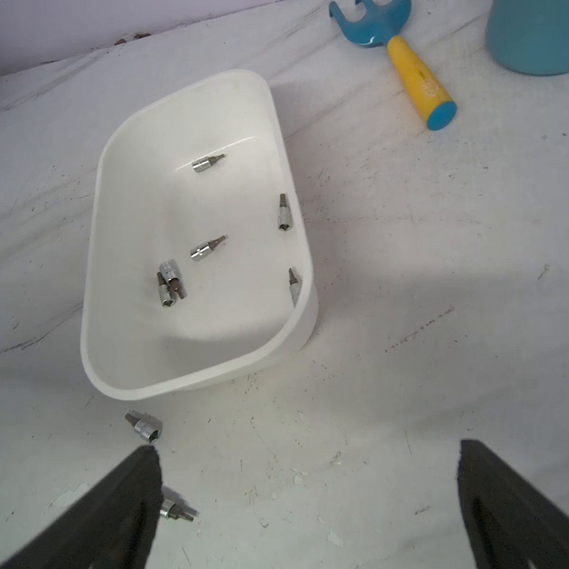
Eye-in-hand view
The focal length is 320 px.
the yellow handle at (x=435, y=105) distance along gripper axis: 23 cm
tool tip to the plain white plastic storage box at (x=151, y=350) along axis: 14 cm
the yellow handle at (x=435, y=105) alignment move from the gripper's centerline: right 10 cm; up 9 cm
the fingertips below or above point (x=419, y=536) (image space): above
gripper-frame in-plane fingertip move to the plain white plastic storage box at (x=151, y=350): left 13 cm; down 8 cm
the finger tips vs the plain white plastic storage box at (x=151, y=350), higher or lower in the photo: lower
